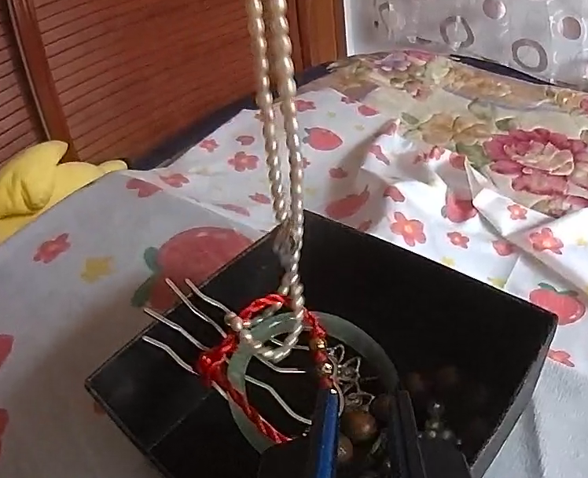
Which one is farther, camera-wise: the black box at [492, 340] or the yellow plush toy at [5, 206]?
The yellow plush toy is farther.
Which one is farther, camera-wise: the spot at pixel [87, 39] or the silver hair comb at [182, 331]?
The spot at pixel [87, 39] is farther.
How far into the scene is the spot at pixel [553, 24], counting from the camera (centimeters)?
It's roughly 155.7 centimeters from the lens.
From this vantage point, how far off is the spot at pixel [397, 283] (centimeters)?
I'd estimate 19.6 centimeters.
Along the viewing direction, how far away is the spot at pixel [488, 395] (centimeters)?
16.4 centimeters.
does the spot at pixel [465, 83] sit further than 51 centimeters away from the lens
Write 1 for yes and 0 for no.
1
